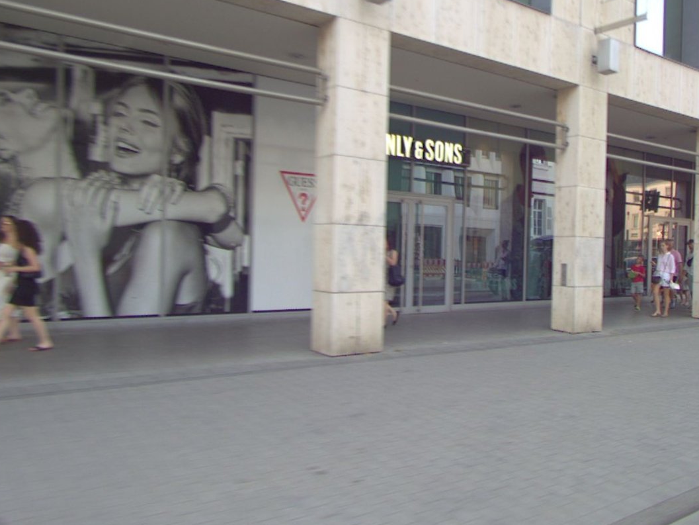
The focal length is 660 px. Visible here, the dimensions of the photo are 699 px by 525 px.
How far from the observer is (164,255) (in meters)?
10.7

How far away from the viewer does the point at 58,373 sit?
707 centimetres

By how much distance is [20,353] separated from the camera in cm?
805

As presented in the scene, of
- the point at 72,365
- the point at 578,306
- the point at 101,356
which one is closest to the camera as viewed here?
the point at 72,365

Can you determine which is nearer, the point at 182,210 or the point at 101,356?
the point at 101,356

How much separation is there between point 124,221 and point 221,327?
2144 mm

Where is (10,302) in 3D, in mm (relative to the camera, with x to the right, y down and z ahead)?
(-4096, 463, 8383)

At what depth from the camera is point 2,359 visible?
7.73 metres

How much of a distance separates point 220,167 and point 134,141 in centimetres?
140

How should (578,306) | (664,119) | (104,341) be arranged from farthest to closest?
(664,119) > (578,306) > (104,341)

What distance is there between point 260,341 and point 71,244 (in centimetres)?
317

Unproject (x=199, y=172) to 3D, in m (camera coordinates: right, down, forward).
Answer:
(-2.42, -1.41, 10.91)

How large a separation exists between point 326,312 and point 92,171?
4183 millimetres

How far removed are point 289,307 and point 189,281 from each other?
188cm

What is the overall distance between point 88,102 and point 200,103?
1.68m

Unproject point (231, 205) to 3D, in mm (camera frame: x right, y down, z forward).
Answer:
(-1963, -918, 11251)

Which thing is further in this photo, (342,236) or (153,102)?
(153,102)

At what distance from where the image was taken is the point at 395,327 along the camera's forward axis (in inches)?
432

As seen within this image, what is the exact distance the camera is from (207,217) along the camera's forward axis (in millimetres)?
11005

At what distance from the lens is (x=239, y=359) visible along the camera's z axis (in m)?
8.01

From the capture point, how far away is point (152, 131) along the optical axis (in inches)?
413

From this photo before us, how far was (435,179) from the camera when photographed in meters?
17.6

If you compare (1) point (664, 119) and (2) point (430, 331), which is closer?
(2) point (430, 331)
